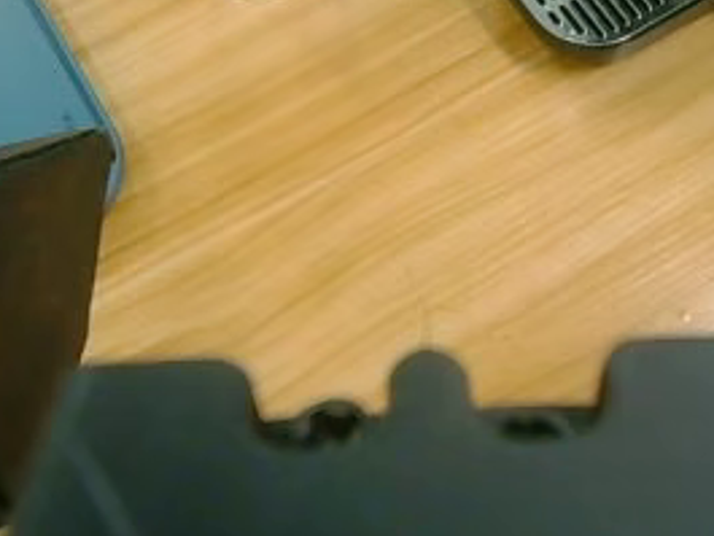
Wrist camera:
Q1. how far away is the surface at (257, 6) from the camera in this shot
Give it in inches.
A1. About 14.9 in

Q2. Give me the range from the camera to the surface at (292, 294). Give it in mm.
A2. About 342 mm

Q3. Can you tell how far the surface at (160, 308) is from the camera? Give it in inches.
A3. About 13.7 in

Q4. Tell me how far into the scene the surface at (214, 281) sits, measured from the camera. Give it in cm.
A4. About 34.7 cm

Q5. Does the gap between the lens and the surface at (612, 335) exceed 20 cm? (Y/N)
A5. Y

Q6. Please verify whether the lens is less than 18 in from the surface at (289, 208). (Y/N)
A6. Y

